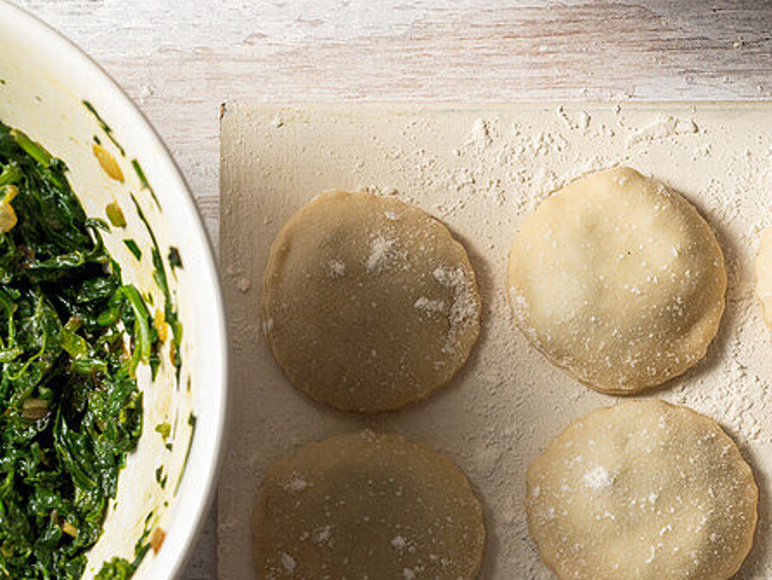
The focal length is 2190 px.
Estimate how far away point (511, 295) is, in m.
0.634
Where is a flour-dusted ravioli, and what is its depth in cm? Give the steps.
Pixel: (366, 537)
Opposite edges: (251, 534), (483, 542)
Span in the image = √((483 - 251)² + (542 - 534)²) = 232 px
True span ≈ 6.5 cm
Depth = focal length · true span / span in the image = 2190 · 6.5 / 232 = 61.4 cm
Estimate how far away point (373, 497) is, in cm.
61.9
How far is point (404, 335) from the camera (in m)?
0.623
